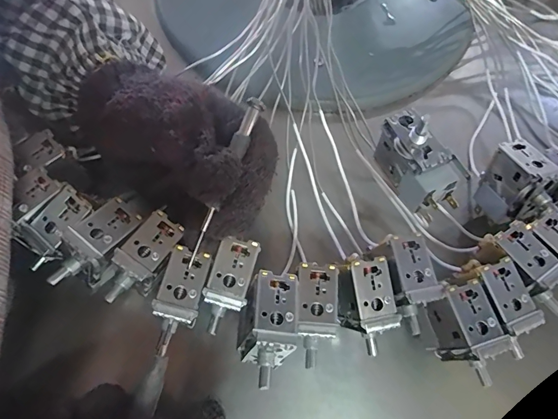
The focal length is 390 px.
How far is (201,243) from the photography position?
0.704 ft

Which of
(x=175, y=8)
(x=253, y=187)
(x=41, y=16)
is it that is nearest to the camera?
(x=253, y=187)

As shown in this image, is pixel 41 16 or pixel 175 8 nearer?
pixel 41 16

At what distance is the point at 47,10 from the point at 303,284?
0.224 metres

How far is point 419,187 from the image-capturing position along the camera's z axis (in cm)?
22.3

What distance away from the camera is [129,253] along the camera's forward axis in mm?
213

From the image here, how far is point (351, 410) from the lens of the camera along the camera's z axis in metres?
0.776

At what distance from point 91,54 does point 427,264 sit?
236 millimetres

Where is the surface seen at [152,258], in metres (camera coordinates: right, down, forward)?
(-0.070, 0.027, 0.217)

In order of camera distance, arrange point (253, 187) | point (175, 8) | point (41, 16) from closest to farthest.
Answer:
point (253, 187) < point (41, 16) < point (175, 8)

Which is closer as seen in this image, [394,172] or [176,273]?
[176,273]

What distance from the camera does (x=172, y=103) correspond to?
0.700 ft

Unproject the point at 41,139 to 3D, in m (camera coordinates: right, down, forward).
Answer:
(-0.147, -0.043, 0.245)

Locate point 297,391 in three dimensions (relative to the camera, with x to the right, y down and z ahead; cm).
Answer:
(3.7, 37.0, 80.0)

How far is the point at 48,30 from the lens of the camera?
0.244 m

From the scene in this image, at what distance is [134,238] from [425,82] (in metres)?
0.273

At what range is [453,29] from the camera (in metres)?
0.371

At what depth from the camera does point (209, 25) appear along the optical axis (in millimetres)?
442

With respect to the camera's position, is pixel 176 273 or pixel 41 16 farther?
pixel 41 16

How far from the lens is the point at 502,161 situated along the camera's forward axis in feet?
0.848

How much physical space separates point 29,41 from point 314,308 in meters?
0.239

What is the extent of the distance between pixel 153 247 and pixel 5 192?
0.266 feet
